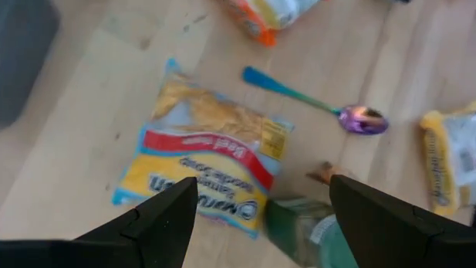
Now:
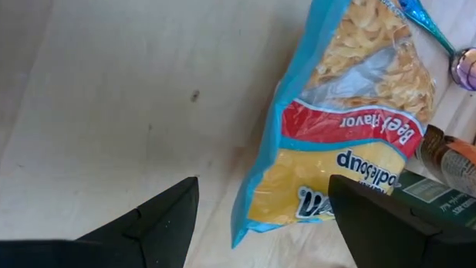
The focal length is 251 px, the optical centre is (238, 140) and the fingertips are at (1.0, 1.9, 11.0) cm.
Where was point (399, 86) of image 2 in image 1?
[209, 119]
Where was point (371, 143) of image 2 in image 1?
[207, 153]
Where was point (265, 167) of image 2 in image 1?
[131, 162]
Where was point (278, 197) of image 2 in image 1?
[137, 178]
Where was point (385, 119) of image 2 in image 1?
[215, 139]
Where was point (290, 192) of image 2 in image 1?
[144, 176]
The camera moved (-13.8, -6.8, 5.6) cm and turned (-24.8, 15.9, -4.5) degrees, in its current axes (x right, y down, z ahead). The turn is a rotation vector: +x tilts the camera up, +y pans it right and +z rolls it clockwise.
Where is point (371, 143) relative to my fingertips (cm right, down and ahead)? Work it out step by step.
In image 1: (207, 153)
Lens distortion: small
Without the rotation = (207, 153) rotated by (24.8, -15.9, 4.5) degrees = (128, 29)
Parallax in x = 128 - 371 = -243 px
Pixels from centre = 128 - 238 = -110 px
Depth = (focal length × move right - pixels from centre × move ahead) / parallax = (251 × (-13.8) - (-110) × 5.6) / (-243) = (-3463.8 - (-616)) / (-243) = -2847.8 / (-243) = 11.7 cm
Right of the camera = (x - centre x) × depth / focal length = (371 - 238) × 11.7 / 251 = 6.2 cm
Down from the camera = (y - centre y) × depth / focal length = (143 - 140) × 11.7 / 251 = 0.1 cm
From the fingertips = (right, down, depth) - fingertips = (6.2, 0.1, 11.7) - (1.0, 1.9, 11.0) = (5.2, -1.8, 0.7) cm
Between the fingers? no
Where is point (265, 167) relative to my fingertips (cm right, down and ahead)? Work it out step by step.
In image 1: (131, 162)
Lens distortion: small
Without the rotation = (131, 162) rotated by (24.8, -15.9, 4.5) degrees = (24, 28)
Parallax in x = 24 - 265 = -241 px
Pixels from centre = 24 - 238 = -214 px
Depth = (focal length × move right - pixels from centre × move ahead) / parallax = (251 × (-13.8) - (-214) × 5.6) / (-241) = (-3463.8 - (-1198.4)) / (-241) = -2265.4 / (-241) = 9.4 cm
Right of the camera = (x - centre x) × depth / focal length = (265 - 238) × 9.4 / 251 = 1.0 cm
Down from the camera = (y - centre y) × depth / focal length = (167 - 140) × 9.4 / 251 = 1.0 cm
From the fingertips = (right, down, depth) - fingertips = (1.0, 1.0, 9.4) - (1.0, 1.9, 11.0) = (0.0, -0.9, -1.6) cm
Between the fingers? maybe
